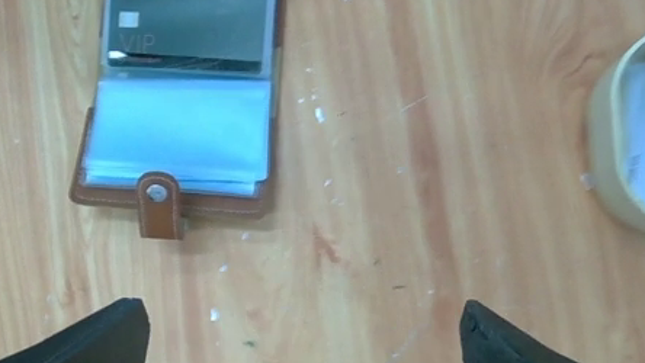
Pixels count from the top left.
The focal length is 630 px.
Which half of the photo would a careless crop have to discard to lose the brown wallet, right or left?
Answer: Left
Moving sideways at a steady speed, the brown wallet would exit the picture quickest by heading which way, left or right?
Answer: Left
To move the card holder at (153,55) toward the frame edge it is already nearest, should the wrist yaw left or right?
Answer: Right
